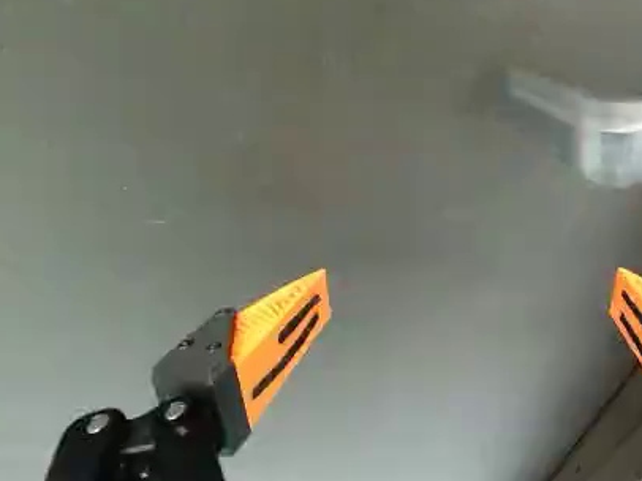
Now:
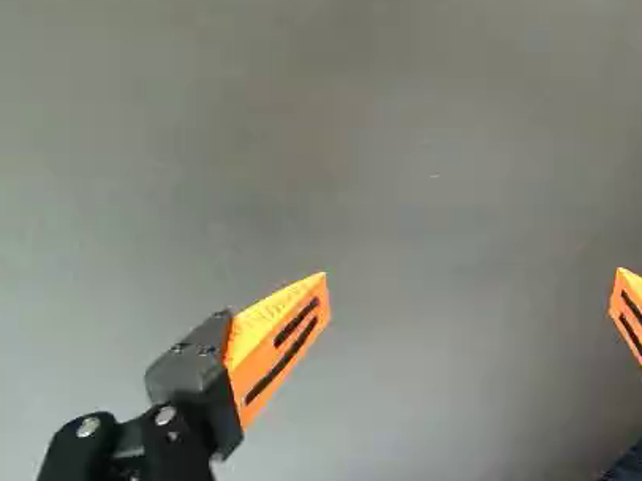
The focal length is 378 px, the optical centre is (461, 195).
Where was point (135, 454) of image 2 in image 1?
on the gripper
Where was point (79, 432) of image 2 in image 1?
on the gripper
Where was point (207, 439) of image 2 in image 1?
on the gripper
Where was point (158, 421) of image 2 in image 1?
on the gripper
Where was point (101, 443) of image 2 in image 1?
on the gripper
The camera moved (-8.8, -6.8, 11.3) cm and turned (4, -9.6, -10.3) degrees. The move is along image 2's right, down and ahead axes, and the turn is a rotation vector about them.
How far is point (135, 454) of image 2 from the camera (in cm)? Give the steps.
Same point in image 1: it moves with the camera, so can't triangulate
Estimated depth ~ 9.9 cm
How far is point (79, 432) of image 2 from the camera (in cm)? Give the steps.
Same point in image 1: it moves with the camera, so can't triangulate
Estimated depth ~ 9.6 cm
